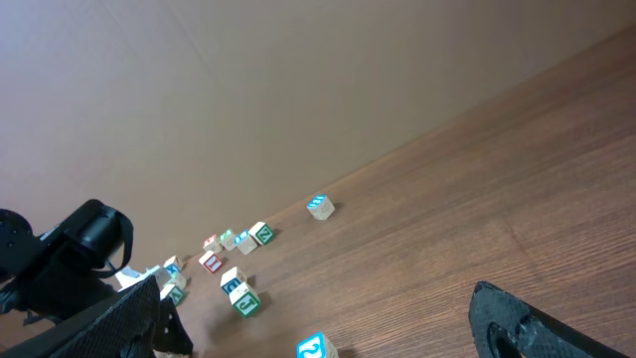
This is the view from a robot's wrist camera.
Along the camera's viewing axis, the surface at <18, 253> is 30cm out.
The estimated depth of the surface at <94, 261> from the camera is 37cm.
How much farther the surface at <289, 193> is than the surface at <574, 248> from the camera: 41cm.
As the crow flies, the surface at <347, 56> to the surface at <90, 135> is 53cm.
The surface at <90, 135> is at a depth of 64cm.
The real-world distance between the surface at <598, 274> and the surface at <574, 248> is approximately 3cm.
The distance between the camera and the surface at <347, 56> comes out to 55cm.
The surface at <18, 253> and the surface at <289, 193> are 44cm apart.
